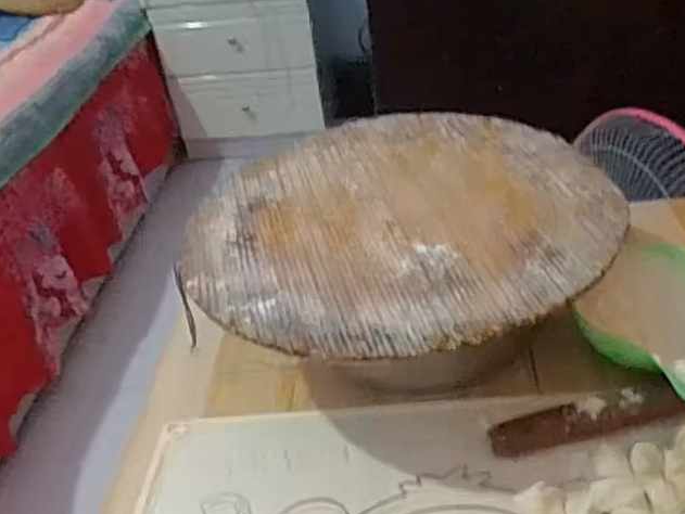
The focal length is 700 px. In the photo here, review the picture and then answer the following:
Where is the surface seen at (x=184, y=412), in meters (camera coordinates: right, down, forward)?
(-0.136, 0.135, 0.609)

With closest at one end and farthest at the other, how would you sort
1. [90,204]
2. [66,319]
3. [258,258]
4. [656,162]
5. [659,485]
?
[659,485]
[258,258]
[656,162]
[66,319]
[90,204]

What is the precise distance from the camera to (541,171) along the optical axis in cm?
61.8

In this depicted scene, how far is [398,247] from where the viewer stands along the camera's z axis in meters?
0.546

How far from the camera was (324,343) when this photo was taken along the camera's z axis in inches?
18.50

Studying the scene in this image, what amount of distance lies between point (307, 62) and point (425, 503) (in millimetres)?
1720

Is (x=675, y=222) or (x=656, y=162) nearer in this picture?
(x=675, y=222)

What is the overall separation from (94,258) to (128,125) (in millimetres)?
384

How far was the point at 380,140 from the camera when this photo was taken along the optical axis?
711 mm

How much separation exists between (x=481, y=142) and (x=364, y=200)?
0.143m

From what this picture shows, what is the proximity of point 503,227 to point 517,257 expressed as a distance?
45 mm

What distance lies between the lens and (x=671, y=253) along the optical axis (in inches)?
24.61

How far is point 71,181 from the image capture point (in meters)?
1.516

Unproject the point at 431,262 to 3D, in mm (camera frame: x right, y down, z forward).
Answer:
(67, 5, 522)

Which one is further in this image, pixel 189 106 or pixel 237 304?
pixel 189 106

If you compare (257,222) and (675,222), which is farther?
(675,222)

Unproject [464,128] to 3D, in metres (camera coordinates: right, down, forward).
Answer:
(0.124, -0.130, 0.709)

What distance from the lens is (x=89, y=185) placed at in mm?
1602

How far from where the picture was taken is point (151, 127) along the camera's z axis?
2.055 m

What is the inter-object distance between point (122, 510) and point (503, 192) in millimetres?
397

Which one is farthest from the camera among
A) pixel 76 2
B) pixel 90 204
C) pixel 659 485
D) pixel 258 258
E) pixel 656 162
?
pixel 76 2

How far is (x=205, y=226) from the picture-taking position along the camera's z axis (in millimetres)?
618

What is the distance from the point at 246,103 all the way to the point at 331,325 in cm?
172.7
